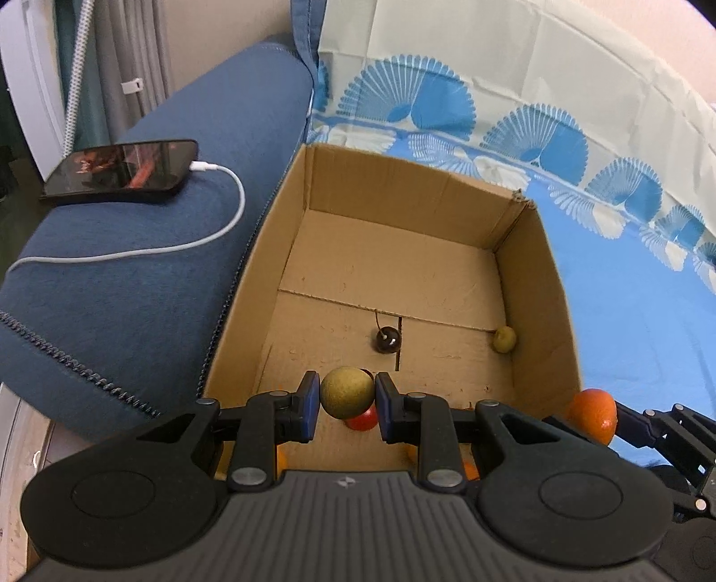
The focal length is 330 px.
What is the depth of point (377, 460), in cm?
27.0
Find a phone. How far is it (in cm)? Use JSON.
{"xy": [120, 172], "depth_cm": 22.2}
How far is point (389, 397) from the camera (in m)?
0.111
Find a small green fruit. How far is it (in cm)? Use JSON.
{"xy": [504, 338], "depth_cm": 33.1}
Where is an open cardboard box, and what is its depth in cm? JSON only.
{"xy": [393, 192], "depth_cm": 38.0}
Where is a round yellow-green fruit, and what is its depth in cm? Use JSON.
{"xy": [347, 391], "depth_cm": 12.9}
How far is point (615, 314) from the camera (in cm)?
43.6
